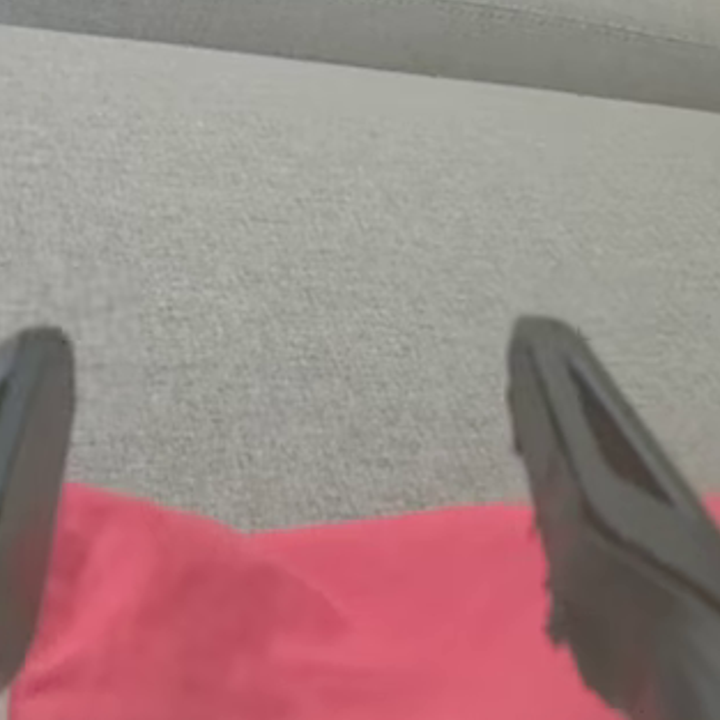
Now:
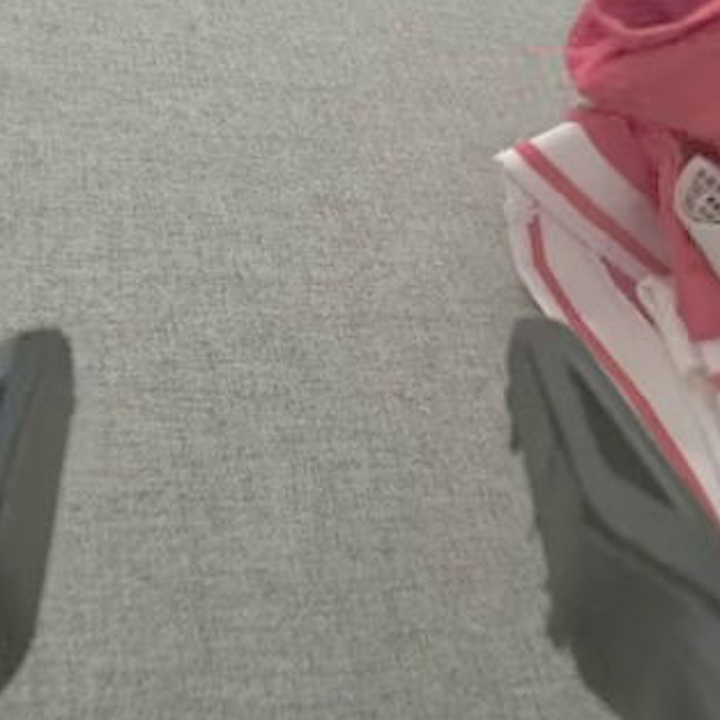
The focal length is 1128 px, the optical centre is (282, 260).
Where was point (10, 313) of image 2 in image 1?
out of view
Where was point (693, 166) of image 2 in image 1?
hidden
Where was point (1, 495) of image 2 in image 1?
on the gripper
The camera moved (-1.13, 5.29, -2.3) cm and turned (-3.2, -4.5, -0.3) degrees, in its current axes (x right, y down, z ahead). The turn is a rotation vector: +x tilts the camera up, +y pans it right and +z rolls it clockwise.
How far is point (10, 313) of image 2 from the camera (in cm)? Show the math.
In image 1: out of view, so can't triangulate
Estimated depth ≈ 20.9 cm
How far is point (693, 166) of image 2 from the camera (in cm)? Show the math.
In image 1: hidden, so can't triangulate
Estimated depth ≈ 20.4 cm
